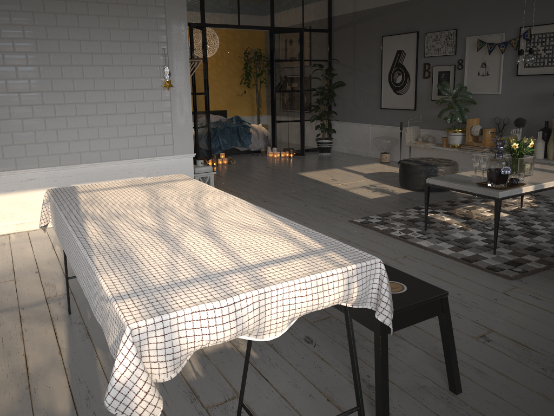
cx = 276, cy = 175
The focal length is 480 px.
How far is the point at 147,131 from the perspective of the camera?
508 centimetres

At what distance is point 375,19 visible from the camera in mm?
8347

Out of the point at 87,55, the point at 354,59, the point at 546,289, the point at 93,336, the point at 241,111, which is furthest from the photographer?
the point at 241,111

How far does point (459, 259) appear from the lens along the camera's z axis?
143 inches

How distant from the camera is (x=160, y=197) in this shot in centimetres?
246

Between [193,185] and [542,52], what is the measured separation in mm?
5142

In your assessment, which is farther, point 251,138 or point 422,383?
point 251,138

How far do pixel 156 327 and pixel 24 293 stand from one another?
2.51 metres

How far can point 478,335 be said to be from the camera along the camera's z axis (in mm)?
2573

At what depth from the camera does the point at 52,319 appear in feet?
9.30

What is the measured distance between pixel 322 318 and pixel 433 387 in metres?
0.79

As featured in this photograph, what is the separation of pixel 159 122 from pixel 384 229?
8.51 ft

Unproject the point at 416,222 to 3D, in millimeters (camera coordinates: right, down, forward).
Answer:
(1331, 453, 4554)

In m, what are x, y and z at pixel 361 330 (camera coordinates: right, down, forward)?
(0.47, 0.86, 2.65)

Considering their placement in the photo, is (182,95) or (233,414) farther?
(182,95)

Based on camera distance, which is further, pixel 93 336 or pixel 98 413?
pixel 93 336

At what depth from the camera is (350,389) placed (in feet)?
7.00

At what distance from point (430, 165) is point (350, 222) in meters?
1.72

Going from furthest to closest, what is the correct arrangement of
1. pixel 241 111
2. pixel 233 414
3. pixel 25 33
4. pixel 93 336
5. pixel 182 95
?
pixel 241 111 → pixel 182 95 → pixel 25 33 → pixel 93 336 → pixel 233 414

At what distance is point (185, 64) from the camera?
517 centimetres

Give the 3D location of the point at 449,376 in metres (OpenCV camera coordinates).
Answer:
(0.75, 0.88, 2.09)

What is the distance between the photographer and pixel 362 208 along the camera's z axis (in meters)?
5.19

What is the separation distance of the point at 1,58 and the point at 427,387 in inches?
170
